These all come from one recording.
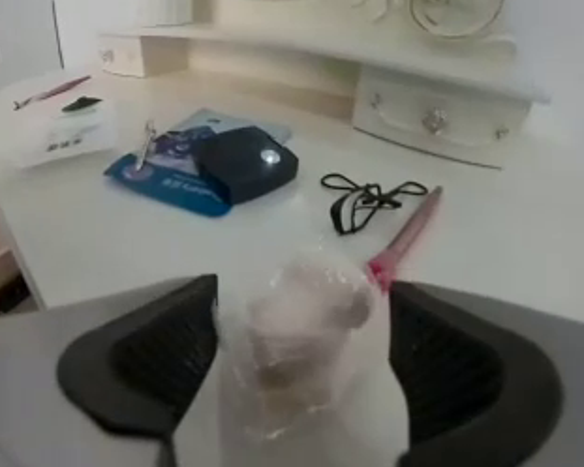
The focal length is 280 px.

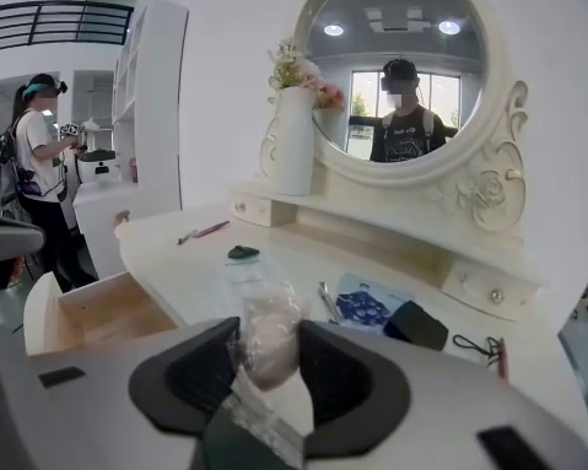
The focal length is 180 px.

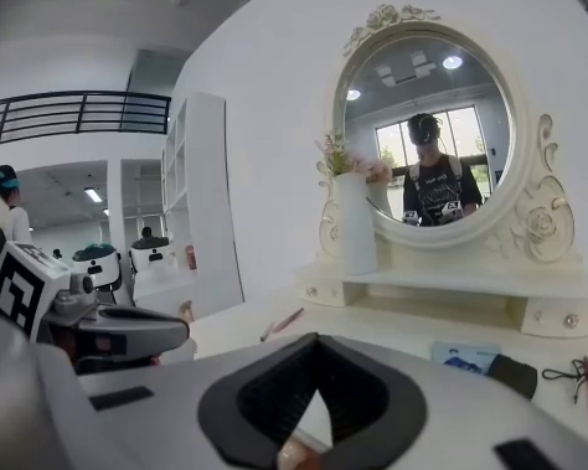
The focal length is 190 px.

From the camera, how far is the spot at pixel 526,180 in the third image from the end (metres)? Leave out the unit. 0.229
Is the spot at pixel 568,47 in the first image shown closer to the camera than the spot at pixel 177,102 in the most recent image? Yes
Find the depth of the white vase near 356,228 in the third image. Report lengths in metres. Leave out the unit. 0.411
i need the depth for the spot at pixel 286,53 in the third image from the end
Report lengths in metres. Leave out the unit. 0.366
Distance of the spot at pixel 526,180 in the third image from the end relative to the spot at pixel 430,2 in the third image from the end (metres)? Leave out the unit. 0.236
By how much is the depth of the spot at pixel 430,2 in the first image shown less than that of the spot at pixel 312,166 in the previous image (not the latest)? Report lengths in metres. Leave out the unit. 0.177
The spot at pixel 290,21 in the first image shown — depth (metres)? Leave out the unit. 0.338
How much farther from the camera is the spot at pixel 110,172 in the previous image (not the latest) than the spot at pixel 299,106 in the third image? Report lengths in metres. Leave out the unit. 0.906
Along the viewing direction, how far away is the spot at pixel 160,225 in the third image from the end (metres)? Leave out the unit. 0.182
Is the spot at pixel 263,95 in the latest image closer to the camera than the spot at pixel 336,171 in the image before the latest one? No
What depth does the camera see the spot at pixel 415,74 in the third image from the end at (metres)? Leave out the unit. 0.213
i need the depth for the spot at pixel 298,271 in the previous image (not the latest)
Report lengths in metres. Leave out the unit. 0.298
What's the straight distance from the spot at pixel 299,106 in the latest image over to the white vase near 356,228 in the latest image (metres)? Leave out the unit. 0.516
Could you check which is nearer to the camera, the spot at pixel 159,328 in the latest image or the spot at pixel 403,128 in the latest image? spot at pixel 159,328 in the latest image
